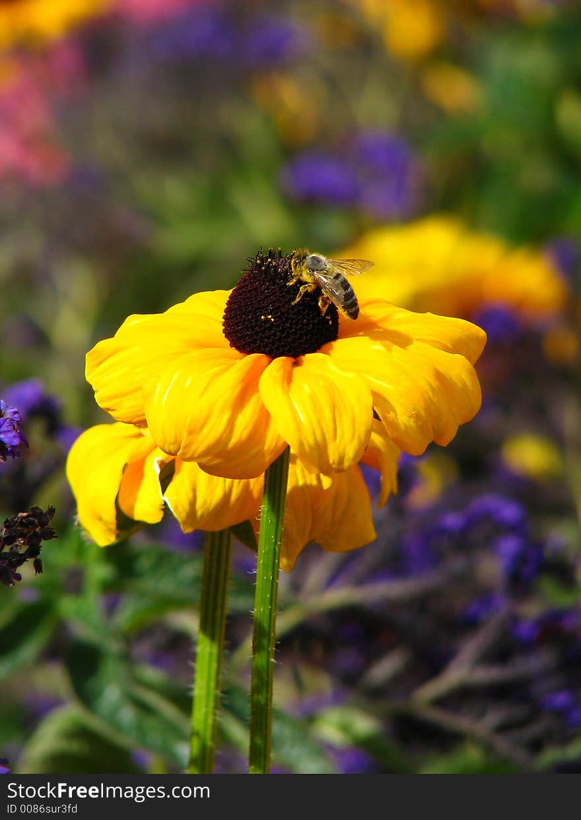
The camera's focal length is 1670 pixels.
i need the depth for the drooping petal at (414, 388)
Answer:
Approximately 9.4 inches.
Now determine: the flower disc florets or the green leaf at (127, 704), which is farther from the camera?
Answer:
The green leaf.
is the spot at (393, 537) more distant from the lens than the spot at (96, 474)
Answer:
Yes.
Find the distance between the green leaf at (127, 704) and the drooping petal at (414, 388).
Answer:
Approximately 4.2 inches.
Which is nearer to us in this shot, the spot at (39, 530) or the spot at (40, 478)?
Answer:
The spot at (39, 530).
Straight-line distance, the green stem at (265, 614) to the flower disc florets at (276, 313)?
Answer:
Approximately 1.8 inches.
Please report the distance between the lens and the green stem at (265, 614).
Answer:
Approximately 9.5 inches.
